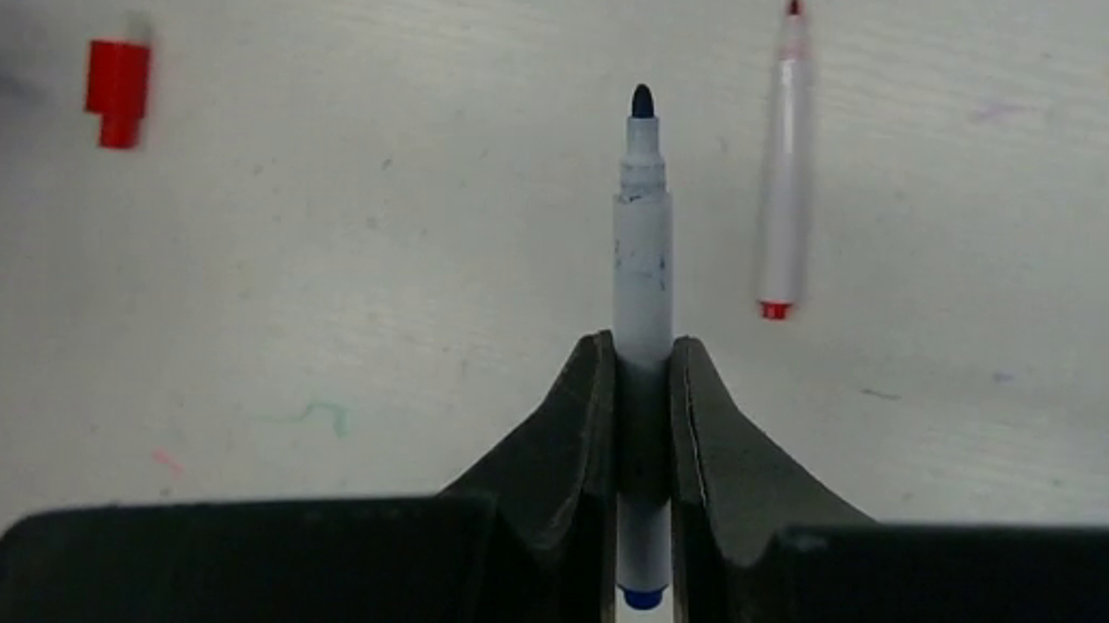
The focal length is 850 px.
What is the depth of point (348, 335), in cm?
26.2
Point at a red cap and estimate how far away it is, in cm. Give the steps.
Position in the image: (119, 63)
Endpoints: (112, 147), (121, 41)
Apparent span = √((121 - 112)² + (147 - 41)²) = 106 px
Actual span ≈ 3.3 cm
Depth = focal length × actual span / apparent span = 850 × 3.3 / 106 = 26.5 cm
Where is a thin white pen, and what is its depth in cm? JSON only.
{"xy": [641, 326], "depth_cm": 13.3}
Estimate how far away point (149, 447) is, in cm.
27.4
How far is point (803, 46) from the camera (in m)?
0.236
